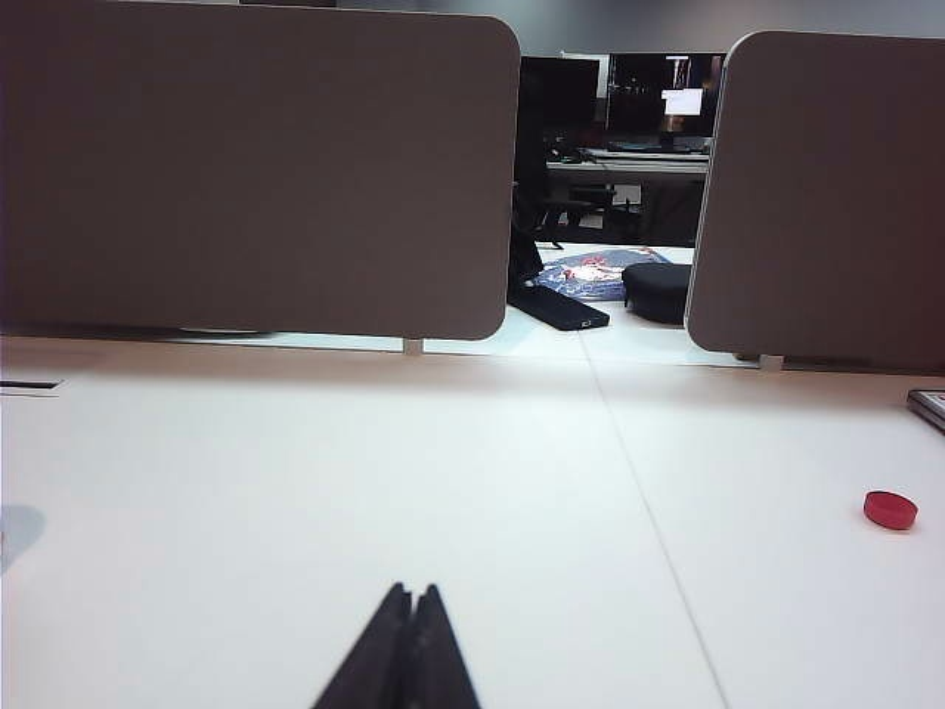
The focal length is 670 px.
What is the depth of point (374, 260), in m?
0.691
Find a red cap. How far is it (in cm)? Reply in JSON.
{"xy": [889, 511], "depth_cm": 46.4}
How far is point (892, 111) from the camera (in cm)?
62.7
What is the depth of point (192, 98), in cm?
63.5
